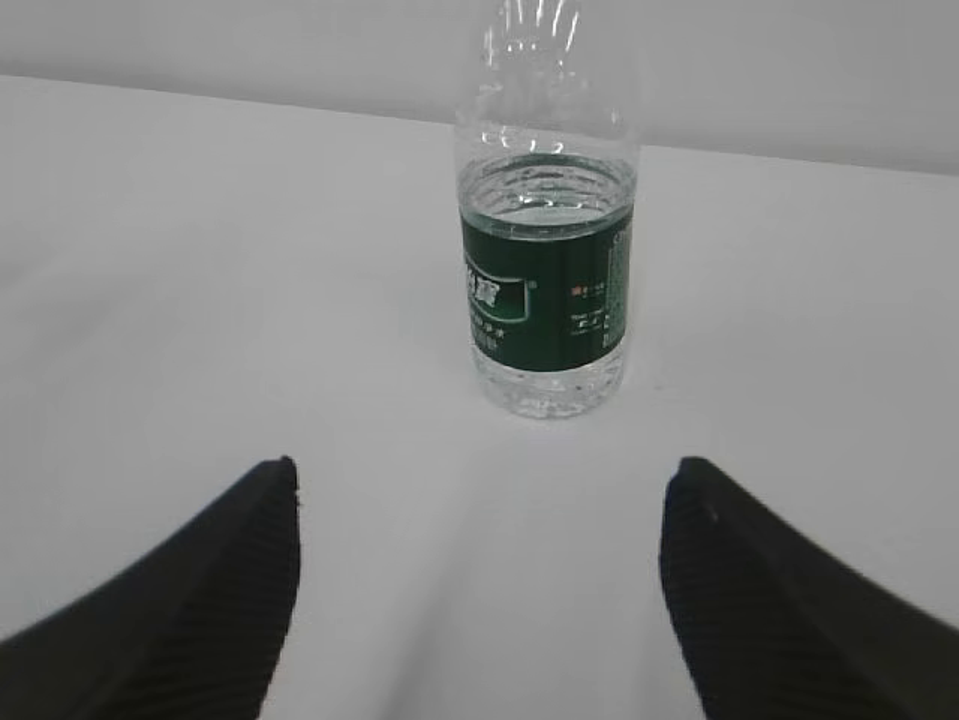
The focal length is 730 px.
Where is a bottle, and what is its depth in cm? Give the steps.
Location: (528, 246)
Edges: (460, 209), (631, 209)
Size in the image = 631 − 460 = 171 px
Physical size ≈ 5.5 cm
Depth = focal length × physical size ÷ size in the image = 730 × 5.5 ÷ 171 = 23.5 cm
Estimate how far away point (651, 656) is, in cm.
20.0
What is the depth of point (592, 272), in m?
0.239
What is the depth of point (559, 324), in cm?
24.8
